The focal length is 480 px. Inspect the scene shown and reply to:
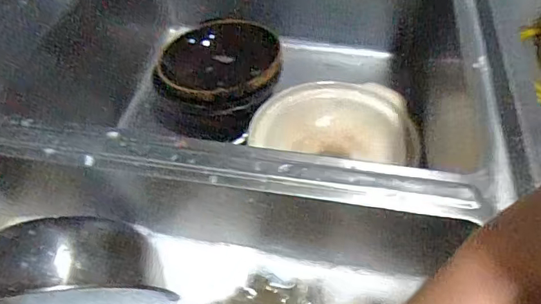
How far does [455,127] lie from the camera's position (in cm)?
76.4

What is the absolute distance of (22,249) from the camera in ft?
1.378

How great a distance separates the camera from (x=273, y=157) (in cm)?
45.4

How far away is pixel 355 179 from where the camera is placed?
0.437 metres

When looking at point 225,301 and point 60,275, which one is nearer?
point 60,275

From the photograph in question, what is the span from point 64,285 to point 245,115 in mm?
442

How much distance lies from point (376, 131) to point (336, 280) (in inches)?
13.13

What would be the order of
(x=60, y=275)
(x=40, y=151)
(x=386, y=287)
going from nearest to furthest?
(x=60, y=275) < (x=40, y=151) < (x=386, y=287)

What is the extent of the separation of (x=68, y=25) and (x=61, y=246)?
40.0 cm

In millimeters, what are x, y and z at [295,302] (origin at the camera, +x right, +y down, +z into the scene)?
(27, 162, 510)

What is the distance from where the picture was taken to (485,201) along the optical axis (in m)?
0.424

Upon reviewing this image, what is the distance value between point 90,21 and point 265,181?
1.437ft

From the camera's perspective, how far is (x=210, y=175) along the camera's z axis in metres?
0.440

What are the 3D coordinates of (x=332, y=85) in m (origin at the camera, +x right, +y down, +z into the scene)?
(0.105, -0.113, 0.805)

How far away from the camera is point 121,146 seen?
1.501 feet

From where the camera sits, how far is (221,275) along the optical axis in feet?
1.720

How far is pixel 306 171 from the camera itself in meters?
0.442

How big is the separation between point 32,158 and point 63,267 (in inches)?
4.53

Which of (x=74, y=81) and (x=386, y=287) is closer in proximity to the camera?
(x=386, y=287)

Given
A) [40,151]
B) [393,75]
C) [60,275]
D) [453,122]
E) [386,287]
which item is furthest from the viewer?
[393,75]

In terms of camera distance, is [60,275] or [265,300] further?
[265,300]

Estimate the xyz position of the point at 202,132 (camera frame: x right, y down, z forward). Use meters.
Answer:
(-0.114, -0.033, 0.795)

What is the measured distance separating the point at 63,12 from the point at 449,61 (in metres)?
0.657
